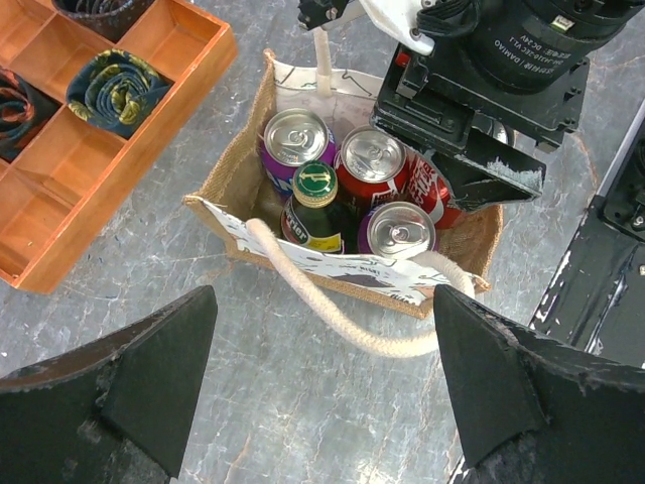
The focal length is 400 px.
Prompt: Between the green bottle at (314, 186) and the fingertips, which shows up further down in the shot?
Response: the fingertips

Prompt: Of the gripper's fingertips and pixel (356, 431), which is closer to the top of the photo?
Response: the gripper's fingertips

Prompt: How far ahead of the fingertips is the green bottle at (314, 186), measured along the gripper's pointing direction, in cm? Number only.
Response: 10.0

